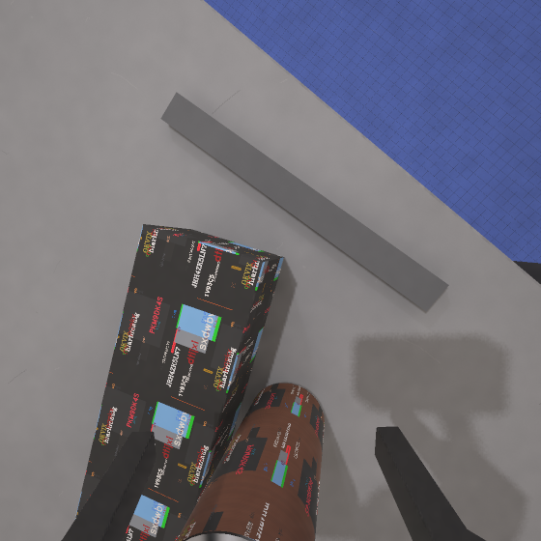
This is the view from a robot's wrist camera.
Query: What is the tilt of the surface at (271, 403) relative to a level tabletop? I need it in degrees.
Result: 90°.
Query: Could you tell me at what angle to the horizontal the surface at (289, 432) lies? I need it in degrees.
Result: 90°.
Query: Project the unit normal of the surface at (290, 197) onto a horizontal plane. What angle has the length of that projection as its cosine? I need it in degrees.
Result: 90°.
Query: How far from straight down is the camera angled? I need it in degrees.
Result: 12°.
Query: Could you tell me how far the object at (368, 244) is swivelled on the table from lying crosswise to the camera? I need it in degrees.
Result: 36°.
